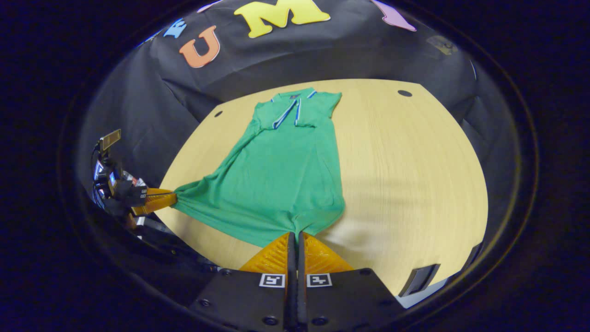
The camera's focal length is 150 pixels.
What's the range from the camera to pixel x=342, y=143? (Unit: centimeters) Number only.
30.1
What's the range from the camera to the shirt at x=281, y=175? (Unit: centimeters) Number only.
29.7
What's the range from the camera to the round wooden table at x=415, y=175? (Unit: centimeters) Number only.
20.6
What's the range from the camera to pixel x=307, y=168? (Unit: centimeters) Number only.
28.8
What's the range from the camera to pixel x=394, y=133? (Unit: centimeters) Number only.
27.3
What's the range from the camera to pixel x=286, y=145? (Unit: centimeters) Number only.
34.4
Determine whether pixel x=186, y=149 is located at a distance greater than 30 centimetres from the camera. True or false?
true
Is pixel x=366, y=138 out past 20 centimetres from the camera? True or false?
true
